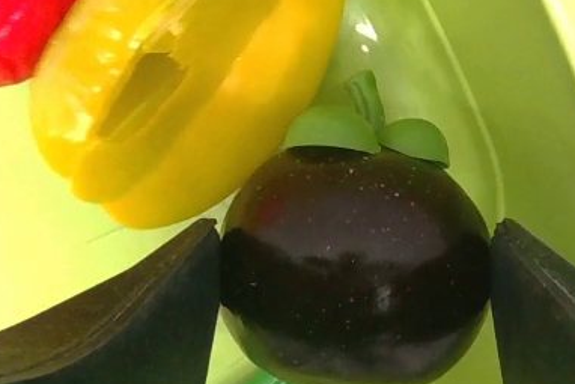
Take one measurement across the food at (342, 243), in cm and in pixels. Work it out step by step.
True size ≈ 5.9 cm
Edge pixels: (256, 173), (468, 347)
Size in the image = sqrt((468 - 256)^2 + (347 - 173)^2) = 274 px
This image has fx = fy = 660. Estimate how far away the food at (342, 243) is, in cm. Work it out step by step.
Depth = focal length * true size / size in the image = 660 * 5.9 / 274 = 14.2 cm
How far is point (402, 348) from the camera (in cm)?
13.2
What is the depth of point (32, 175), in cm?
19.9
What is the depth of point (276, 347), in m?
0.137
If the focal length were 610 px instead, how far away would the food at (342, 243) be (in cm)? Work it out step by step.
Depth = focal length * true size / size in the image = 610 * 5.9 / 274 = 13.1 cm
